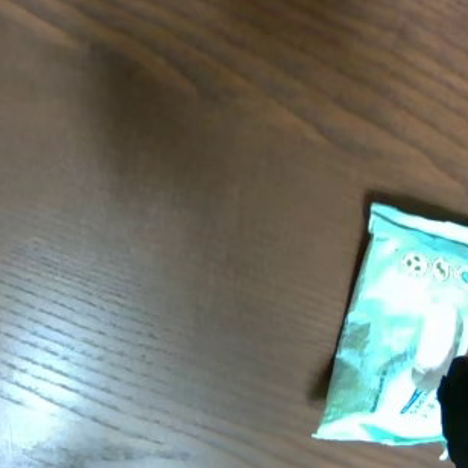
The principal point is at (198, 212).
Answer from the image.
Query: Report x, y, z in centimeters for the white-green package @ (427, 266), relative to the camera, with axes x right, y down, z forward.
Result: 11.3, 2.7, 24.5
